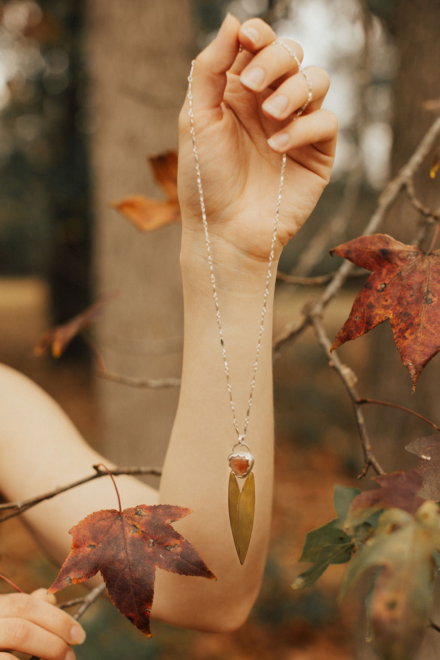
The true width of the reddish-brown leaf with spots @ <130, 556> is 8 cm.
